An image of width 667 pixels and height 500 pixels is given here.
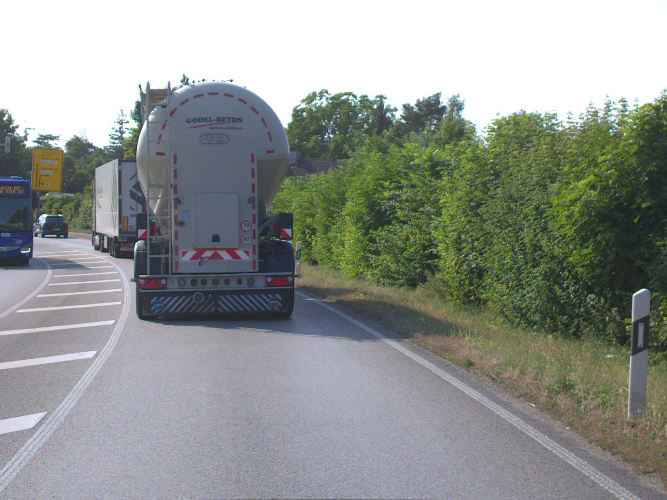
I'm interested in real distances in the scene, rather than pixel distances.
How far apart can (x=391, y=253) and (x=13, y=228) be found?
1890 centimetres

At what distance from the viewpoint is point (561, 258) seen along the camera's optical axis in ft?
66.5

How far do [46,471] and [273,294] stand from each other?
13196 mm

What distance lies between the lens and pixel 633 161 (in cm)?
1785

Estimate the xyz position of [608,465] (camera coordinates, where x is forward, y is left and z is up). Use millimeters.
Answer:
(9315, -1789, -1391)

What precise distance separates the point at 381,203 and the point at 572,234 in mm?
16654

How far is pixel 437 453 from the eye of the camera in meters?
9.76

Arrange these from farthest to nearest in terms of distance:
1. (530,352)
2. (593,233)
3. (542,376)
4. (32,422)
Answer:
(593,233) > (530,352) > (542,376) > (32,422)

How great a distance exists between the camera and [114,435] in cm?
1034

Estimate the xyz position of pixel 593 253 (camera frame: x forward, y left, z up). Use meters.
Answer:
(18.23, -3.31, -0.04)

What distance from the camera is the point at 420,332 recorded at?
19505 millimetres

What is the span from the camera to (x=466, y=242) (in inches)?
1086

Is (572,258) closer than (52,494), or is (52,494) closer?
(52,494)

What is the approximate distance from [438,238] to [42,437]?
2183 cm

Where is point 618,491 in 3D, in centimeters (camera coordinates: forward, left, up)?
(841, -167, -141)

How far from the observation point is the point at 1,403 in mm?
12097

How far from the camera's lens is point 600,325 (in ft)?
61.9

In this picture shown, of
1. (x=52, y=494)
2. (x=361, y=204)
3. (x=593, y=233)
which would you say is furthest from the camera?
(x=361, y=204)

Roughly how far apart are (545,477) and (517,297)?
13.7 m

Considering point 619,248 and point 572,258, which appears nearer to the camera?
point 619,248

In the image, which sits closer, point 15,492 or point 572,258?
point 15,492

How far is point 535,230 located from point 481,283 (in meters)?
4.80

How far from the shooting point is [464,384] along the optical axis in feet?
45.5
